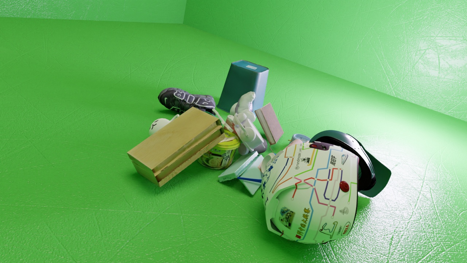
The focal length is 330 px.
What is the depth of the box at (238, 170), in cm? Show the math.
Edge pixels: (222, 172), (259, 187)
True size across the line of sight ≈ 12.6 cm
Size in pixels = √((259 − 222)² + (187 − 172)²) = 40 px
Distance = focal length × true size ÷ size in pixels = 330 × 12.6 ÷ 40 = 104.0 cm
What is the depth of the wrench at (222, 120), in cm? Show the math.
Edge pixels: (212, 109), (232, 132)
True size across the line of sight ≈ 10.9 cm
Size in pixels = √((232 − 212)² + (132 − 109)²) = 30 px
Distance = focal length × true size ÷ size in pixels = 330 × 10.9 ÷ 30 = 119.9 cm
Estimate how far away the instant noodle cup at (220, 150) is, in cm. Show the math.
Edge pixels: (236, 135), (207, 167)
True size across the line of sight ≈ 14.0 cm
Size in pixels = √((236 − 207)² + (167 − 135)²) = 43 px
Distance = focal length × true size ÷ size in pixels = 330 × 14.0 ÷ 43 = 107.4 cm
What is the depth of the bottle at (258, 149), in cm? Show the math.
Edge pixels: (237, 150), (267, 144)
True size across the line of sight ≈ 10.9 cm
Size in pixels = √((267 − 237)² + (150 − 144)²) = 31 px
Distance = focal length × true size ÷ size in pixels = 330 × 10.9 ÷ 31 = 116.0 cm
